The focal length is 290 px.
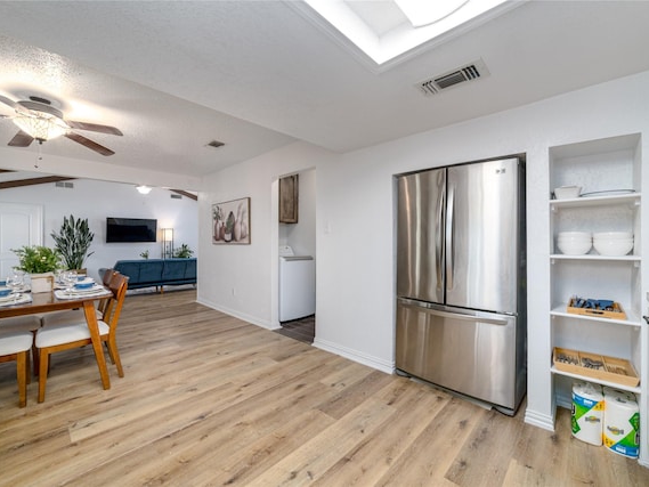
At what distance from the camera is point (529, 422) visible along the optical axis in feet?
6.28

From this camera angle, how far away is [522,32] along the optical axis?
4.29 feet

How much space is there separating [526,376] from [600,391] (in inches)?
18.6

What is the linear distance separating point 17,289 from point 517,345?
166 inches

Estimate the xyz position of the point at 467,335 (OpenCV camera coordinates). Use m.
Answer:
(1.08, 0.70, 2.15)

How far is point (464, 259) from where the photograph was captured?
2.17m

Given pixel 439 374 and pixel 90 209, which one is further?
pixel 90 209

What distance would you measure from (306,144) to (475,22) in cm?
243

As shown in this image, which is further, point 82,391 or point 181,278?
point 181,278

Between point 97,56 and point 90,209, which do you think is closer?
point 97,56

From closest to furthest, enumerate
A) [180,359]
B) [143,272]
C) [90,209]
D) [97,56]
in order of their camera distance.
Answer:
[97,56] → [180,359] → [143,272] → [90,209]

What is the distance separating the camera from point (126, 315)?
4698 millimetres

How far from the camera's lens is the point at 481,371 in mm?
2088

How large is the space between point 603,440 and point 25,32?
3.77 meters

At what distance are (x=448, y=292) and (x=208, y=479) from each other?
1.94 meters

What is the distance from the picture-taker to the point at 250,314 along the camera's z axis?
4342 millimetres

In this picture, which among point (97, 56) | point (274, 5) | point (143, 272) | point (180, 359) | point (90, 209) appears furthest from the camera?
point (90, 209)

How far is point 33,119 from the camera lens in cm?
248

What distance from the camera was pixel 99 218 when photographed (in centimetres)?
756

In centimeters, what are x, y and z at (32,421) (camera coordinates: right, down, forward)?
(-193, 118, 190)

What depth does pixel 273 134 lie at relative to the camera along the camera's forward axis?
3306 millimetres

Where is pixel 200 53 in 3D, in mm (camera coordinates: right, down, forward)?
(-634, -971, 1457)

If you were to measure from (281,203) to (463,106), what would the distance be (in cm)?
330
